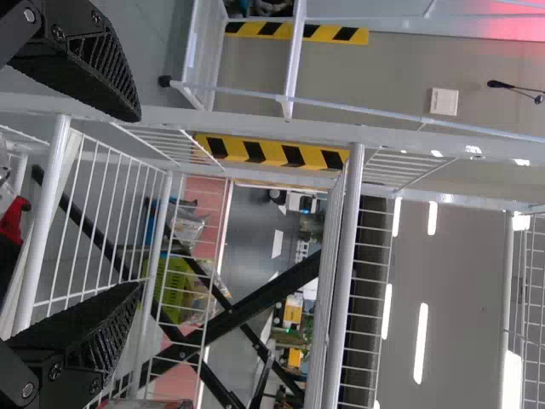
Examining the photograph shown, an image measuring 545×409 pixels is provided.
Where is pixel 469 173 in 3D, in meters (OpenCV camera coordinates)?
(0.880, -0.124, 1.478)

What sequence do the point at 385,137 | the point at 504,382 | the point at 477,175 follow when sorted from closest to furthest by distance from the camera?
the point at 385,137 → the point at 504,382 → the point at 477,175

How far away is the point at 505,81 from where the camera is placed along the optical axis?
4.963 feet

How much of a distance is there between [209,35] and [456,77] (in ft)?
3.86

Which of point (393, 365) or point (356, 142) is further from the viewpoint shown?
point (393, 365)

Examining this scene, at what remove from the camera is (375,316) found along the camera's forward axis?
0.50 m

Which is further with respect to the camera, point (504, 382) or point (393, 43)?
point (393, 43)

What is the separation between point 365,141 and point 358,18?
162.4cm

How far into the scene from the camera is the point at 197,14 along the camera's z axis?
4.742ft

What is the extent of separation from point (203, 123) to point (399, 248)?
0.37 meters

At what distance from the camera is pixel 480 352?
19.16 inches

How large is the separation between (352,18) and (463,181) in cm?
94.7

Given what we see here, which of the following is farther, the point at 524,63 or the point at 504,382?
the point at 524,63

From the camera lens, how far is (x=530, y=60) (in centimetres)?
151.5

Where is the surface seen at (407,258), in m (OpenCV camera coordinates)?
(0.207, 0.088, 0.510)

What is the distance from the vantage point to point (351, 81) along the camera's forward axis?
1597mm

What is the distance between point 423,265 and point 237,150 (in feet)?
4.05

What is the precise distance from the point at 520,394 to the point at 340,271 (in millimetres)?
434

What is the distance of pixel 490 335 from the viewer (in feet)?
1.60

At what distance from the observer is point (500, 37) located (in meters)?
1.55

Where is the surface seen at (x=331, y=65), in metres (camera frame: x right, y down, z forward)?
(0.291, -0.662, 1.621)

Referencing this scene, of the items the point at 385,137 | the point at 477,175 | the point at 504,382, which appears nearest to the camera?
the point at 385,137

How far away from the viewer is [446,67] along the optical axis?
155.3 centimetres
